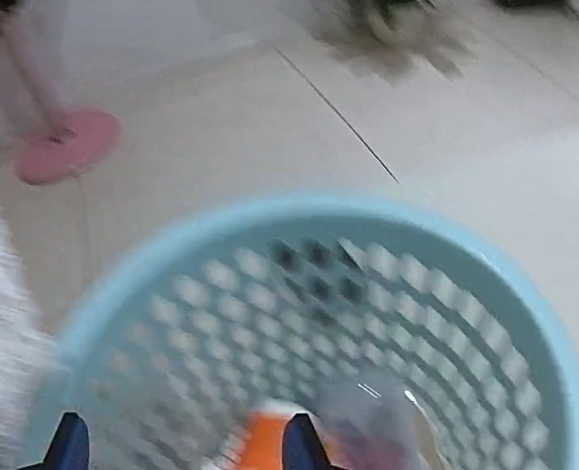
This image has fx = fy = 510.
Q: How far away does the point at (557, 75) sit from the point where this was shot?
[A] 155 centimeters [B] 266 centimeters
A: [A]
Q: How far away does the point at (24, 41) sit from the point where this was shot?
[A] 448 centimeters [B] 240 centimeters [C] 69 centimeters [D] 129 centimeters
A: [D]
Q: How far away does the point at (399, 258) sit from the point where this was shot?
[A] 62 centimeters [B] 271 centimeters [C] 130 centimeters [D] 30 centimeters
A: [D]
Q: How far away does the point at (236, 457) sit from the point where this was shot?
[A] 12 centimeters [B] 7 centimeters [C] 19 centimeters [D] 32 centimeters
A: [D]
Q: How far away does the point at (162, 463) sit from the point where this was shot?
[A] 59 centimeters [B] 29 centimeters
A: [B]
